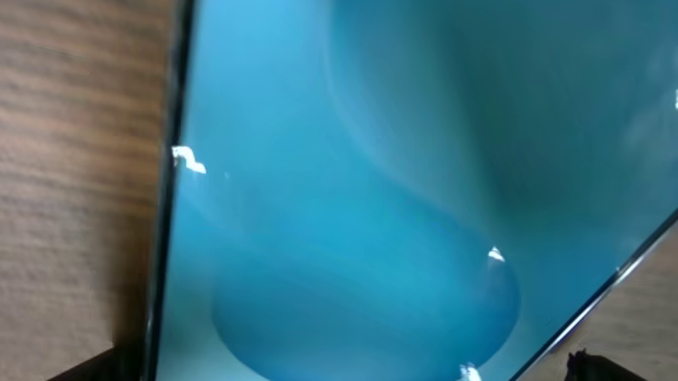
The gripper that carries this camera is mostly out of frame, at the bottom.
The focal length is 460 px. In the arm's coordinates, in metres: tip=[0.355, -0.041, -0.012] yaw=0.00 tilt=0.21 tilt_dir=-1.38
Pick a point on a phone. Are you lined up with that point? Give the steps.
Phone: at (462, 118)
Spot straight below the gripper: (359, 375)
Offset right in the picture ≈ 0.014 m
Offset up in the picture ≈ 0.058 m
Picture right, in the arm's axes = (cos(yaw), sin(yaw)) = (cos(0.00), sin(0.00)) = (1.000, 0.000)
Picture up, in the arm's axes = (-sin(yaw), cos(yaw)) = (0.000, 1.000)
Move = offset right · picture right + offset up · picture up = 0.014 · (1.000, 0.000) + 0.058 · (0.000, 1.000) = (0.014, 0.058) m
Goal = tip + move = (0.355, -0.041) + (0.014, 0.058) = (0.369, 0.017) m
Distance to move = √(0.014² + 0.058²) = 0.060 m
Lined up (within 0.02 m)? 0.060 ≥ 0.02, so no
